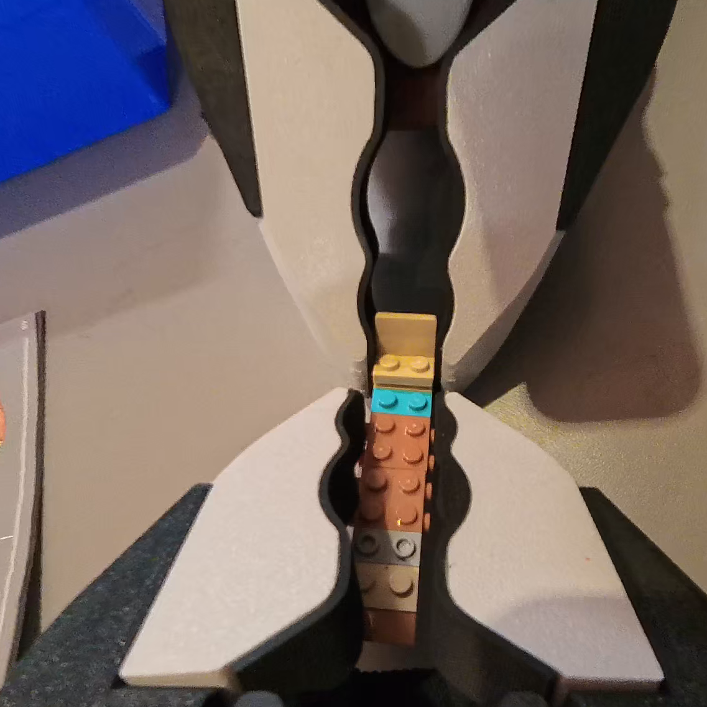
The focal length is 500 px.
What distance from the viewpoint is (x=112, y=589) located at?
71 millimetres

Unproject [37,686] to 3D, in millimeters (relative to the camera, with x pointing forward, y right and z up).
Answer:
(58, -38, -41)

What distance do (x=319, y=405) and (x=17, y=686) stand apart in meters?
0.073

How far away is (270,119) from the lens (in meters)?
0.115

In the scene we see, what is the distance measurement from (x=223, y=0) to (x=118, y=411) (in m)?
0.139

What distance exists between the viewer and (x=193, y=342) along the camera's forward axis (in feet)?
0.645

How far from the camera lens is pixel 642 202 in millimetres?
158

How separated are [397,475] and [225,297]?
111mm

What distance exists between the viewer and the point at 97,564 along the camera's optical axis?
0.570 ft

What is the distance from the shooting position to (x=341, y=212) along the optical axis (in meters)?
0.120

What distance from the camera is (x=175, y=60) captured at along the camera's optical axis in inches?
10.25

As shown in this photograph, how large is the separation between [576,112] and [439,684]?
140mm

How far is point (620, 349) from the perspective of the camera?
0.466 feet

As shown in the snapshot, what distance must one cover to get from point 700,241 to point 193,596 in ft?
0.530

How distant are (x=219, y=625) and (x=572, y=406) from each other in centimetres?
11.4

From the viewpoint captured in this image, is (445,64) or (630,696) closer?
(630,696)

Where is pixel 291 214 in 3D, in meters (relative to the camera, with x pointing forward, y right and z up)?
(0.122, -0.013, 0.029)

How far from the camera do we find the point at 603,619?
6.1cm

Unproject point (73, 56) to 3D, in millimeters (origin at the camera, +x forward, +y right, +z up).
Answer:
(220, -102, 106)
